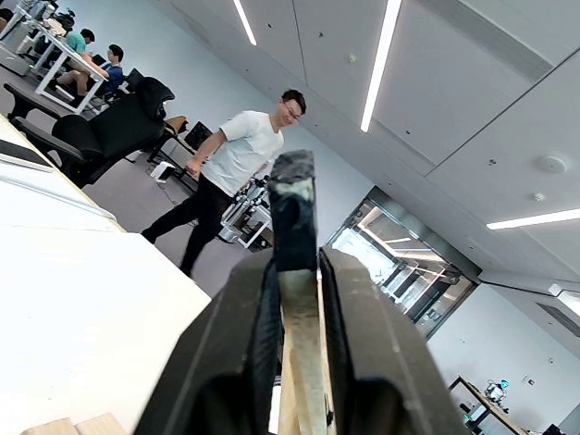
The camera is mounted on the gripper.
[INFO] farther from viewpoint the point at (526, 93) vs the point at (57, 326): the point at (526, 93)
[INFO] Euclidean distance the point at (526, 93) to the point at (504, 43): 0.42 m
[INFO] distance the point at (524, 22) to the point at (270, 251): 2.44 m
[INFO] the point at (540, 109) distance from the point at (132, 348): 2.82 m
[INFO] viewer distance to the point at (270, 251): 0.09 m
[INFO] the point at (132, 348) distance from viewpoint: 0.39 m
